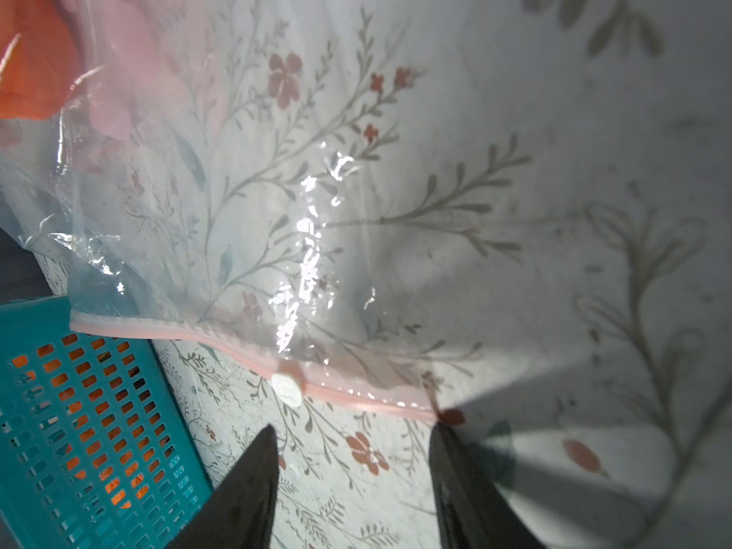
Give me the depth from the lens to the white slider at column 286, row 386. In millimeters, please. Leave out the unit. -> 147
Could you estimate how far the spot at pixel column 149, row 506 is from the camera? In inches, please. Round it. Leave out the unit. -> 10
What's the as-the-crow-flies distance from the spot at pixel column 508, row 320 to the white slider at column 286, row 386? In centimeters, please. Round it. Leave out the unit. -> 11
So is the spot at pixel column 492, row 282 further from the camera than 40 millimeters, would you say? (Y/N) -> Y
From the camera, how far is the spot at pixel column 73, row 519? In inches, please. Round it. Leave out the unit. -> 8
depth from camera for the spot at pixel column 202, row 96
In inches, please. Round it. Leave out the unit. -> 5
